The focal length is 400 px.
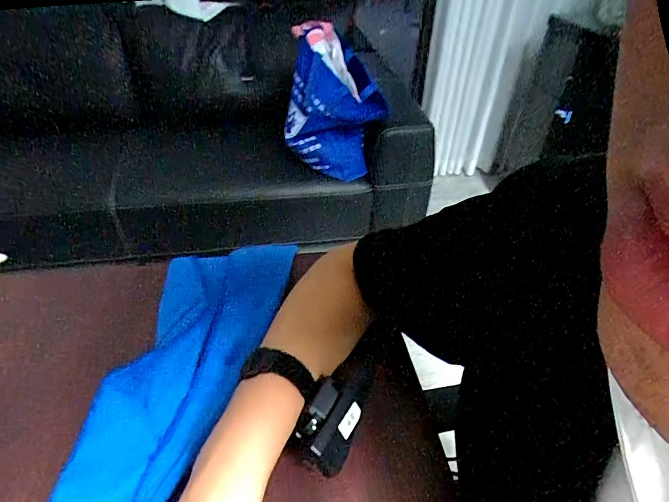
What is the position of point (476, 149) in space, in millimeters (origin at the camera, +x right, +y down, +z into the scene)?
(783, -557, 2217)

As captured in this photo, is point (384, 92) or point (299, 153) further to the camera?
point (384, 92)

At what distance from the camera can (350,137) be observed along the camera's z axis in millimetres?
1320

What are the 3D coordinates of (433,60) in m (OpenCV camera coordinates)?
(0.470, -0.905, 1.910)

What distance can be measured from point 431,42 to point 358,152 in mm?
888

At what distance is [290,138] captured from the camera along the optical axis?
132.2cm

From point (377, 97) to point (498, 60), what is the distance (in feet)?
3.126

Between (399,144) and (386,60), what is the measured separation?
0.331m

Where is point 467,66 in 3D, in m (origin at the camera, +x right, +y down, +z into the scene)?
(0.635, -0.879, 1.923)

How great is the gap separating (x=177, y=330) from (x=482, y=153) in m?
2.165

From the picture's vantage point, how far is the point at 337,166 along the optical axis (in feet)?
4.571

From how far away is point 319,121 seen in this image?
126.6cm

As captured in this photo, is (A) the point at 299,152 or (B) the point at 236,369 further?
(A) the point at 299,152

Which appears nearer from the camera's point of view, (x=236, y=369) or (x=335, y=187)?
(x=236, y=369)

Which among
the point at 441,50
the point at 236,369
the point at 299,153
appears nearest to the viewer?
the point at 236,369

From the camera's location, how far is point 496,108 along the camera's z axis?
2.137m

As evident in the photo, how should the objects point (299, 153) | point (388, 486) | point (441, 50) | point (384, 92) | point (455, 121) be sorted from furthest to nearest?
1. point (455, 121)
2. point (441, 50)
3. point (384, 92)
4. point (299, 153)
5. point (388, 486)

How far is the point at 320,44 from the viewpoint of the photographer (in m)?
1.256

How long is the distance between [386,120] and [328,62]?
0.306 metres

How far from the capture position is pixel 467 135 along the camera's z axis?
2193 mm

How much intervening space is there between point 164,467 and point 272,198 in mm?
1119

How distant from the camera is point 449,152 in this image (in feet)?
7.159

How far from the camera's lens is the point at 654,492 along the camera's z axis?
0.472 feet
